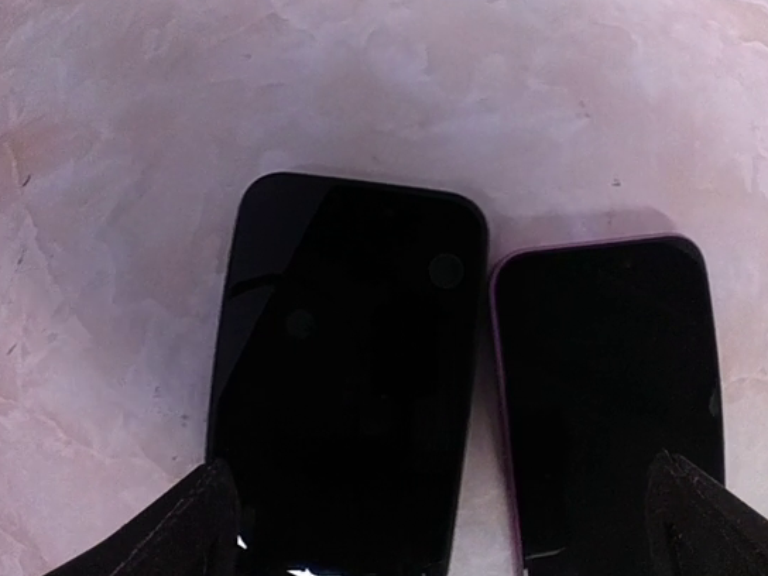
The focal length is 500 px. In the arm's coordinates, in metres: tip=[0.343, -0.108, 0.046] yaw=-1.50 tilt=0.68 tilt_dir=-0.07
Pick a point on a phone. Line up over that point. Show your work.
Phone: pixel (606, 345)
Spot straight below the gripper: (425, 462)
Gap right in the image ≈ 0.051 m
Gap up in the image ≈ 0.029 m
Image right, in the arm's axes = (cos(yaw), sin(yaw)) = (cos(-1.50), sin(-1.50)) = (0.071, -0.997)
Image up, in the arm's axes = (-sin(yaw), cos(yaw)) = (0.997, 0.071)
Move = gap right × image right + gap up × image up = 0.051 × (0.071, -0.997) + 0.029 × (0.997, 0.071) = (0.033, -0.049) m
New position = tip + move = (0.343, -0.108) + (0.033, -0.049) = (0.376, -0.157) m
Distance to move = √(0.033² + (-0.049)²) = 0.059 m
Lined up to begin with (within 0.02 m)? 0.059 ≥ 0.02, so no
